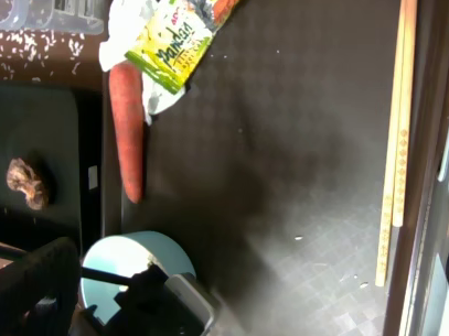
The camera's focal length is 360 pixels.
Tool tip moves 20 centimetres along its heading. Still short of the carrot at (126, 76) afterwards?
yes
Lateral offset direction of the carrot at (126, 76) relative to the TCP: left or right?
left
